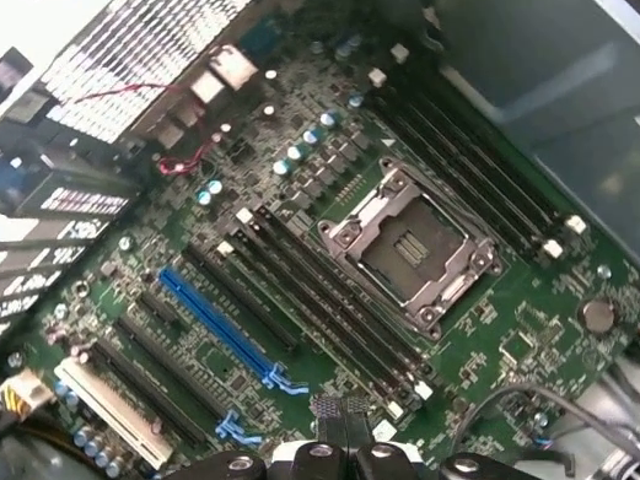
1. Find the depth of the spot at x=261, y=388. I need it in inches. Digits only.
11.9
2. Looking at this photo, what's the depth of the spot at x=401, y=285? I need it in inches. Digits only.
11.8
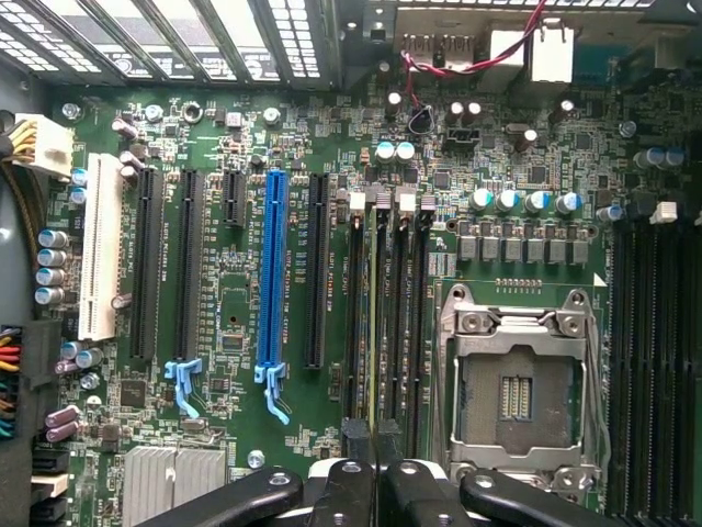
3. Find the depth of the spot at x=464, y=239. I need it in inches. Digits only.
7.9
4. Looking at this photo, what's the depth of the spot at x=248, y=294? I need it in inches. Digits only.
8.2
